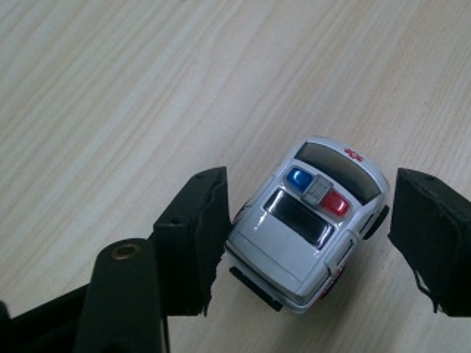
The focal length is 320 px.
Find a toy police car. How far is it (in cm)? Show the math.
Location: (308, 224)
Opposite edges: (251, 290), (360, 155)
Size in pixels = √((360 − 251)² + (290 − 155)²) = 174 px
Actual size ≈ 5.7 cm
Distance from the camera = focal length × actual size / size in pixels = 320 × 5.7 / 174 = 10.5 cm
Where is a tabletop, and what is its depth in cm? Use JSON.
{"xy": [122, 88], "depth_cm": 15.3}
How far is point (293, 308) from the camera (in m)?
0.10
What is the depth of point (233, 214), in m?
0.13
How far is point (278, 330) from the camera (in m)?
0.12
